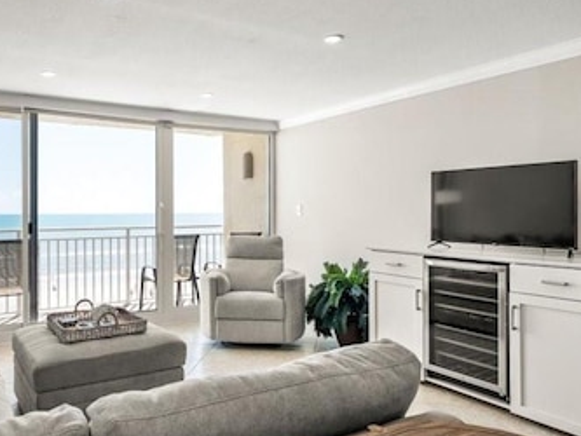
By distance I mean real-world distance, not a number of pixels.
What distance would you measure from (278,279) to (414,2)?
2.46 metres

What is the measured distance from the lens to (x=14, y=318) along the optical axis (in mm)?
4445

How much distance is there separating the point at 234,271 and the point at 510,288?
7.90ft

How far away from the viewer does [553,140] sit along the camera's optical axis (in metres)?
3.51

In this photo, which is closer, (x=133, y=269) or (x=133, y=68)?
(x=133, y=68)

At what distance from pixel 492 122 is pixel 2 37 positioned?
3393 millimetres

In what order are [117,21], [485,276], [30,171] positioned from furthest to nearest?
[30,171] > [485,276] > [117,21]

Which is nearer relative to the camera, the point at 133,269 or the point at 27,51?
the point at 27,51

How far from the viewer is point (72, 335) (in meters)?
2.41

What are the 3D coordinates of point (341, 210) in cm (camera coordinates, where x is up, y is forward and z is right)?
(8, 499, 45)

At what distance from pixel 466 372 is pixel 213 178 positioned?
4232 mm

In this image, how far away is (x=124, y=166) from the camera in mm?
5438

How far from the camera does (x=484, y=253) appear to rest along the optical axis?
3430 millimetres

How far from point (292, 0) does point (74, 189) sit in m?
3.73

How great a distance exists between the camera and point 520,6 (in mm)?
2728

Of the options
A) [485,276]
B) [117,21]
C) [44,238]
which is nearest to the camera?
[117,21]

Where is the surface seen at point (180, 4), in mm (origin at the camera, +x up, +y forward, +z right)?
(1103, 2386, -576)

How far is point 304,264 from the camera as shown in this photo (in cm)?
545

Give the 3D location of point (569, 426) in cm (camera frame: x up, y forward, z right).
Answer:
(-110, 290, 142)

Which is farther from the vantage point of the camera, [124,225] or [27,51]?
[124,225]

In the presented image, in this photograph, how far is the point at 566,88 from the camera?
3.44m

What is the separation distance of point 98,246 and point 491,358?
4.27 m

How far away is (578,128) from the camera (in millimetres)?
3410
